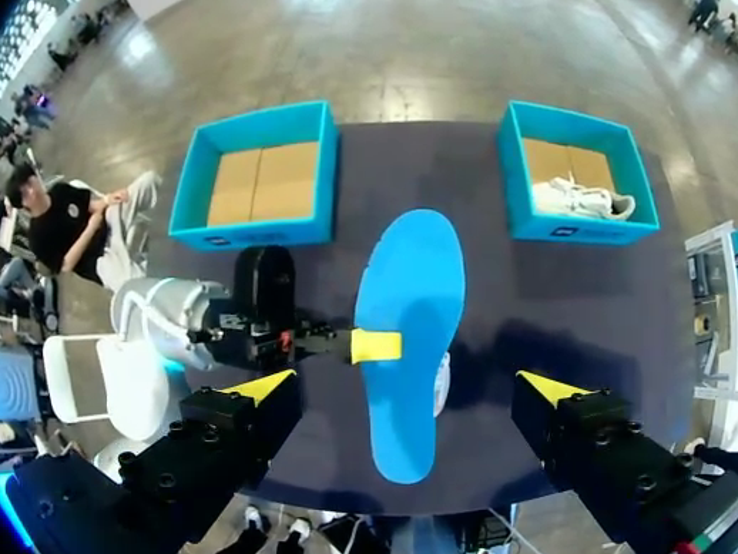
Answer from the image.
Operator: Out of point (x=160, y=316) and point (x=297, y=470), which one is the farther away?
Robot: point (x=297, y=470)
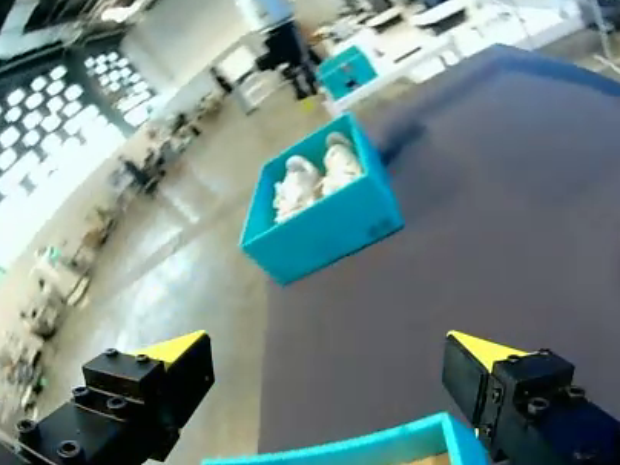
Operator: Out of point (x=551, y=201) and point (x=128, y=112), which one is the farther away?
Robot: point (x=128, y=112)
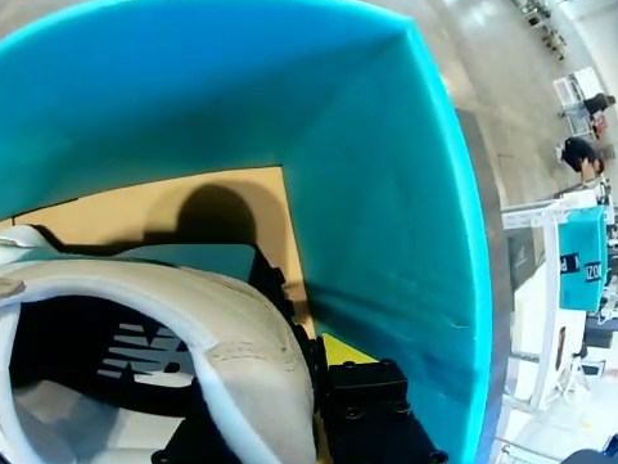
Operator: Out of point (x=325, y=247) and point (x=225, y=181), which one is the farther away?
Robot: point (x=225, y=181)
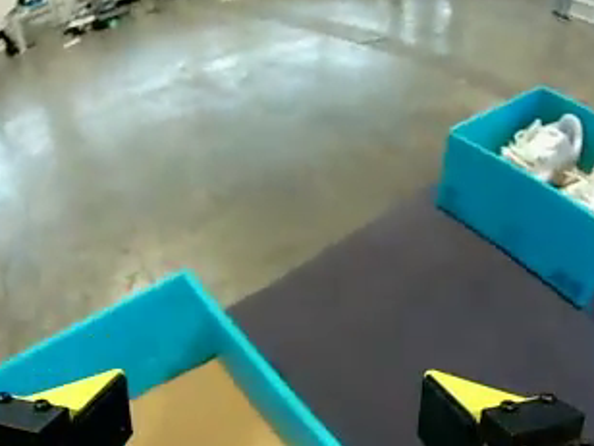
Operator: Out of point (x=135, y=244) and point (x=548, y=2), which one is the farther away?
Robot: point (x=548, y=2)
